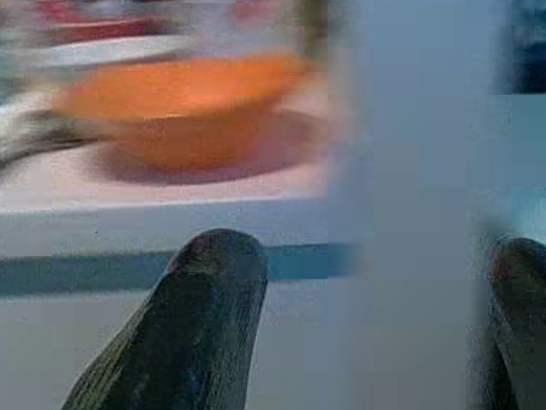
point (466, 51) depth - 32.1 cm.
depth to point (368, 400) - 44.4 cm.
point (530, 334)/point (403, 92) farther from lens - Point (403, 92).
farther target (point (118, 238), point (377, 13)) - Point (118, 238).
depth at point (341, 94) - 36.4 cm.
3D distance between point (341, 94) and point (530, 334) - 29.6 cm.
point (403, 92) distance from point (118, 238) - 20.3 cm.
